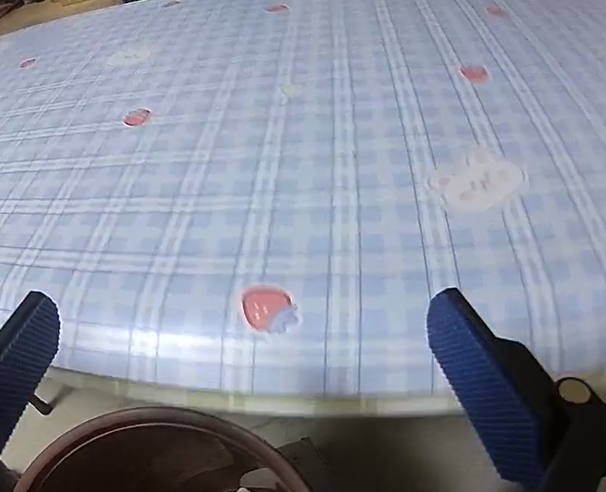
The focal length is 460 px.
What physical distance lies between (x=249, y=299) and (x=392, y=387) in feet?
0.28

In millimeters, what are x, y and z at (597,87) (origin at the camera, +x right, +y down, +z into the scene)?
(264, -123, 327)

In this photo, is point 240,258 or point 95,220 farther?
point 95,220

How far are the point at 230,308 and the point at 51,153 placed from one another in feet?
0.79

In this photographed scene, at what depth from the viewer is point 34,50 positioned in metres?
0.55

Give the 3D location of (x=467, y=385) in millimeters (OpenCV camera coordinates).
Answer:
(38, 33, 98)

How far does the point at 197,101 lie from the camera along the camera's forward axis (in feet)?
1.23

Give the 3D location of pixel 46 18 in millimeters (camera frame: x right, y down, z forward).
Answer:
(-540, -471, 778)

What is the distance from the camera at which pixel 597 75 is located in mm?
341

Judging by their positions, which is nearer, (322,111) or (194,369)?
(194,369)

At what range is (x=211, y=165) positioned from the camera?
315 millimetres

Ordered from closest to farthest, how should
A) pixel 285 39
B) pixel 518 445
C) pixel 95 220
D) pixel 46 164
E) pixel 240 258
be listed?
pixel 518 445 < pixel 240 258 < pixel 95 220 < pixel 46 164 < pixel 285 39

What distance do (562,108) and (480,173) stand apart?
116mm

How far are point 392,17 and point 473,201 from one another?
28.8 centimetres

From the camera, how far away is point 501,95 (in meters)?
0.33

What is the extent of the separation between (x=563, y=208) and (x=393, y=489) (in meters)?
0.50

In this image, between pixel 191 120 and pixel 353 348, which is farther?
pixel 191 120

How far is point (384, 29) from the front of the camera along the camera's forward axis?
432 millimetres

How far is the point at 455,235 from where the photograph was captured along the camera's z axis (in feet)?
0.82

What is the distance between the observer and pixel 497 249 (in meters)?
0.24

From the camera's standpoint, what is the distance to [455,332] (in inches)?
4.16

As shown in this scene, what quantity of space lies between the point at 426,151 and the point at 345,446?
0.50m

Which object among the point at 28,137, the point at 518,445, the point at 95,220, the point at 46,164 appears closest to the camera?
the point at 518,445
